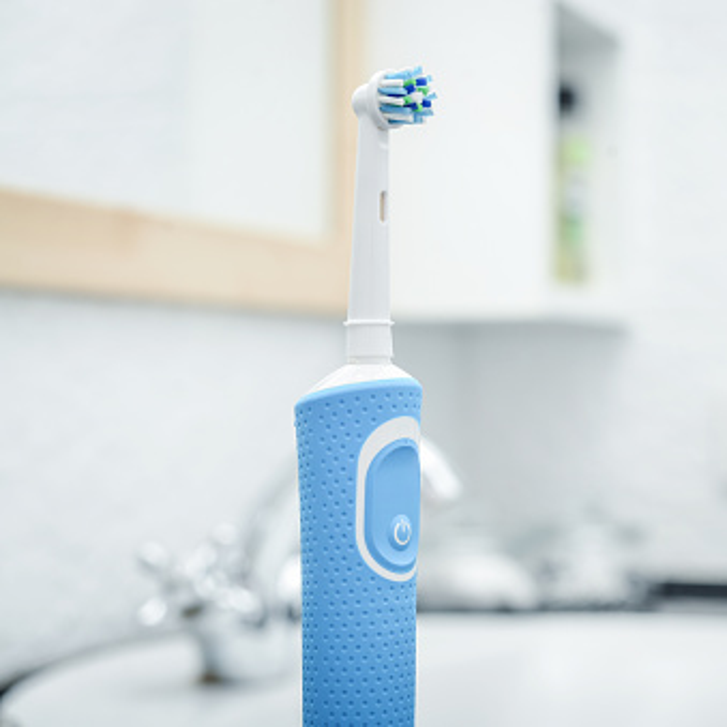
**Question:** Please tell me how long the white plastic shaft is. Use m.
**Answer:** Probably 0.073 metres.

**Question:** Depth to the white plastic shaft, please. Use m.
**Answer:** Approximately 0.481 metres.

